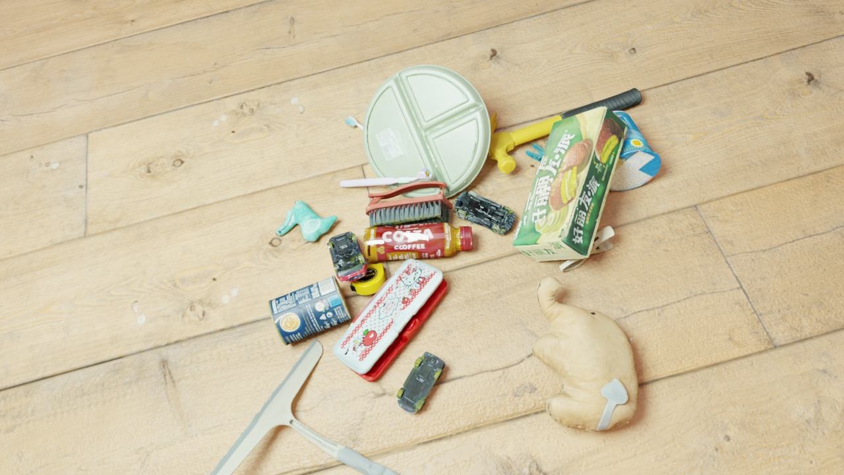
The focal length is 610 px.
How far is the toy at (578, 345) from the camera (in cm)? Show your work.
Edge pixels: (552, 277), (591, 431)
True size parallel to the image plane ≈ 22.7 cm
Size in the image = sqrt((591 - 552)^2 + (431 - 277)^2) = 159 px
Distance = focal length * true size / size in the image = 610 * 22.7 / 159 = 87.1 cm
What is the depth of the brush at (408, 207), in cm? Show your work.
Edge pixels: (365, 210), (451, 204)
True size parallel to the image plane ≈ 14.3 cm
Size in the image = sqrt((451 - 365)^2 + (210 - 204)^2) = 86 px
Distance = focal length * true size / size in the image = 610 * 14.3 / 86 = 101.4 cm
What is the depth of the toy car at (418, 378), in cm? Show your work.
Edge pixels: (435, 355), (404, 410)
True size parallel to the image plane ≈ 9.3 cm
Size in the image = sqrt((435 - 404)^2 + (410 - 355)^2) = 63 px
Distance = focal length * true size / size in the image = 610 * 9.3 / 63 = 90.0 cm
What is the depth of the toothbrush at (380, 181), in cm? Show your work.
Edge pixels: (340, 186), (431, 174)
True size parallel to the image plane ≈ 15.6 cm
Size in the image = sqrt((431 - 340)^2 + (186 - 174)^2) = 92 px
Distance = focal length * true size / size in the image = 610 * 15.6 / 92 = 103.4 cm
